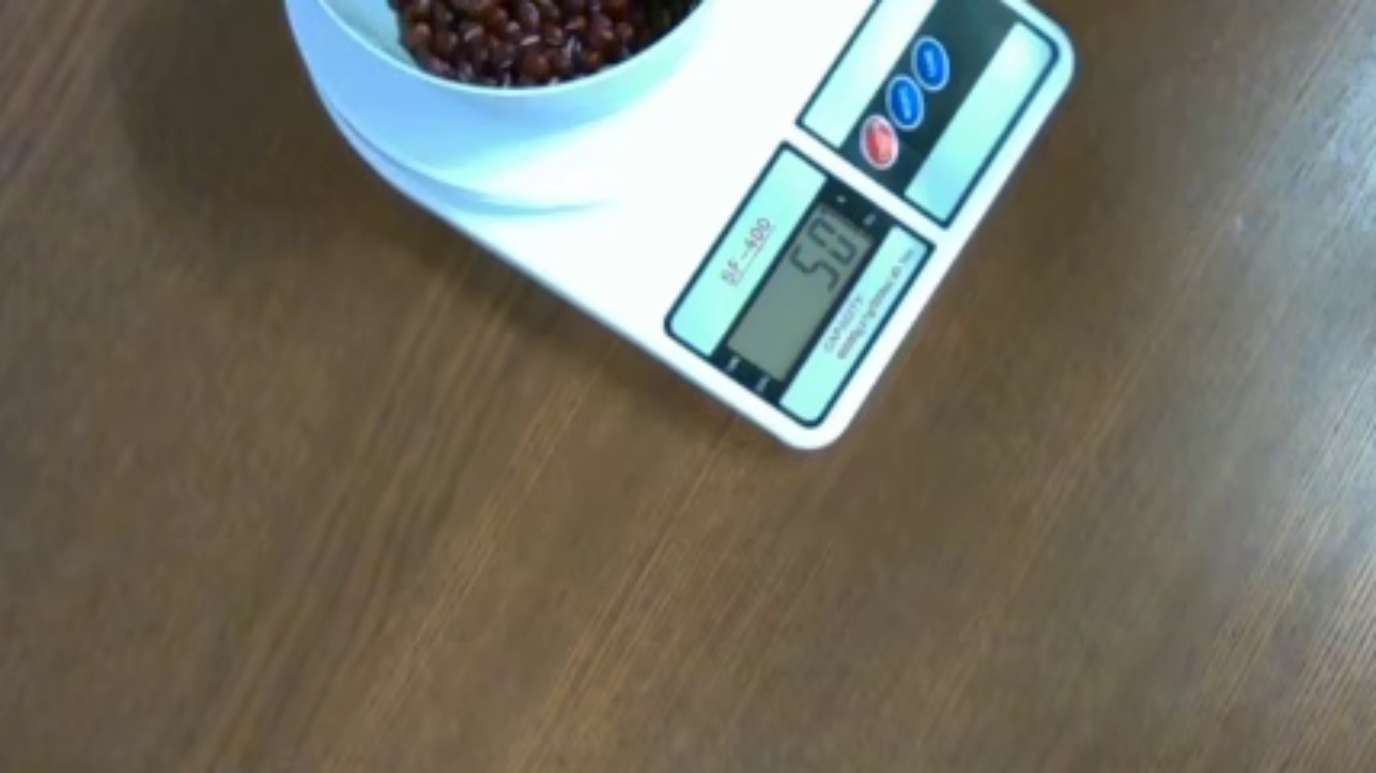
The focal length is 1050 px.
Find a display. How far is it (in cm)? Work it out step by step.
Location: (829, 245)
Endpoints: (754, 361), (847, 223)
Size in pixels = sqrt((847 - 754)^2 + (361 - 223)^2) = 166 px
Real size: about 5.0 cm
Distance from the camera = focal length * real size / size in pixels = 1050 * 5.0 / 166 = 31.6 cm
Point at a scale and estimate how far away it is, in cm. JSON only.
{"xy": [745, 206], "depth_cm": 30.9}
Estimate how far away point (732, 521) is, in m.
0.33
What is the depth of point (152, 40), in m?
0.33
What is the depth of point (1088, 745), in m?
0.32
